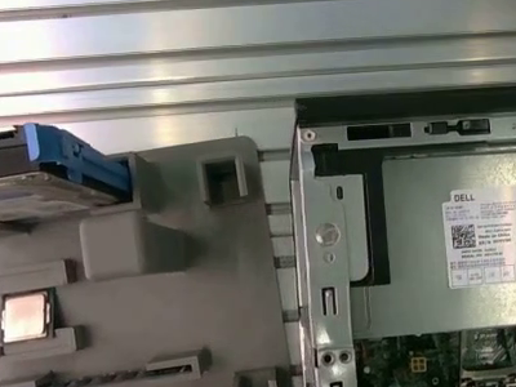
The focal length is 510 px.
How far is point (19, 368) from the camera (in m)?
0.36
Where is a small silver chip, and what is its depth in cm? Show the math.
Position in the image: (26, 312)
Edge pixels: (1, 319), (49, 314)
Size in the image = sqrt((49 - 1)^2 + (319 - 314)^2) = 48 px
Physical size: about 3.4 cm
Distance = focal length * physical size / size in the image = 510 * 3.4 / 48 = 36.1 cm
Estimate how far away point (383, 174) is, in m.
0.22
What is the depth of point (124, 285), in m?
0.37
